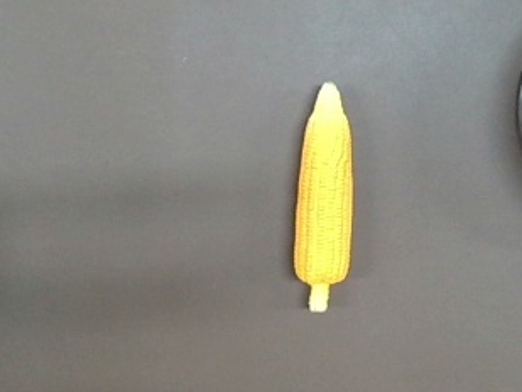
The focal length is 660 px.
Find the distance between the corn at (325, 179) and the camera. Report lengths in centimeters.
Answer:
57.6cm
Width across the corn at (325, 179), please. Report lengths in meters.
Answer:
0.048m
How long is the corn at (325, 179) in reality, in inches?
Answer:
8.2in
